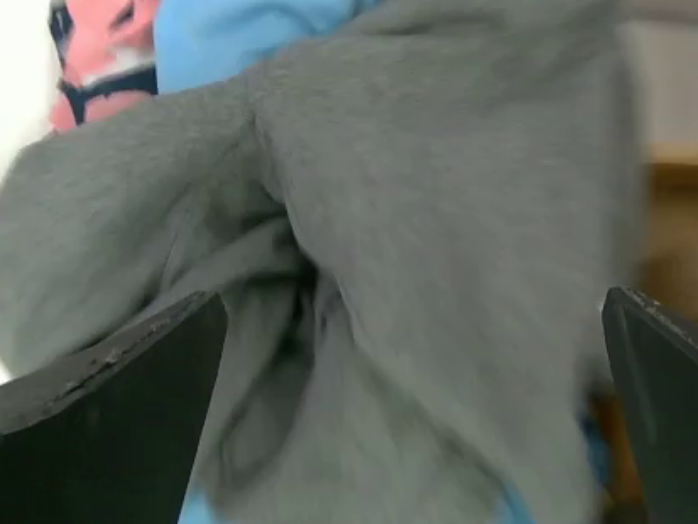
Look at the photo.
(1) does the grey shorts located at (431, 207) sit further than 500 mm away from the lens
Solution: No
(2) Which is farther from the spot the photo was taken from, the surface at (213, 2) or the surface at (308, 359)?
Solution: The surface at (213, 2)
(3) Is the camera closer to the surface at (323, 107) than to the surface at (435, 499)?
Solution: No
(4) What is the distance between the camera and the surface at (671, 347)?
Solution: 107 mm
(5) What depth would a depth sensor at the camera report for the surface at (159, 43)?
Solution: 368 mm
(6) i need the depth for the surface at (58, 298)
Solution: 297 mm
